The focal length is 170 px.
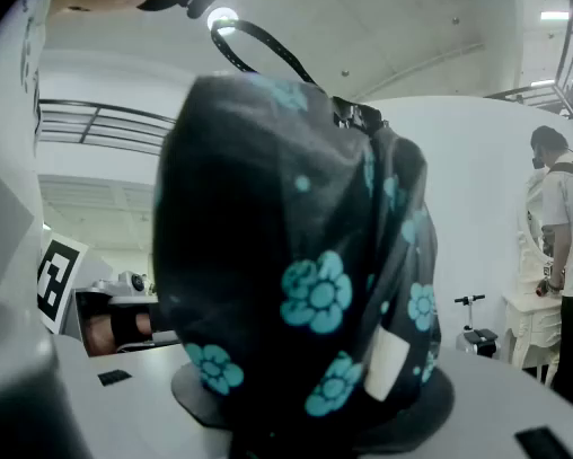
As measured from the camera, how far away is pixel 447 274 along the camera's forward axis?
1104 millimetres

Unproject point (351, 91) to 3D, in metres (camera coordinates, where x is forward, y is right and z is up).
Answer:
(3.810, 1.650, 3.837)

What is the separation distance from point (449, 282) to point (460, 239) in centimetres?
40.6

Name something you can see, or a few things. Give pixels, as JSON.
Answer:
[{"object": "folded black umbrella", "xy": [294, 292]}]

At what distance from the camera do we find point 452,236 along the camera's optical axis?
1116 millimetres

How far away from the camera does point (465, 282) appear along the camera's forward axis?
0.960 m

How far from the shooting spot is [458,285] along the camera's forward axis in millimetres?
1002

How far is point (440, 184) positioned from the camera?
4.106 feet

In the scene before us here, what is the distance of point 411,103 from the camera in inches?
60.53

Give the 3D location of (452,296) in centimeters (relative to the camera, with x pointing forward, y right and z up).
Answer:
(101.6, 145.6, -57.2)

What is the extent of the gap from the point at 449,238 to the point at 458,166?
730 millimetres

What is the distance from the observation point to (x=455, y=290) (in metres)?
1.014

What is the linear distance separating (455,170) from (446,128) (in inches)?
20.98

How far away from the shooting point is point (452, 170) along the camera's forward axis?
45.69 inches
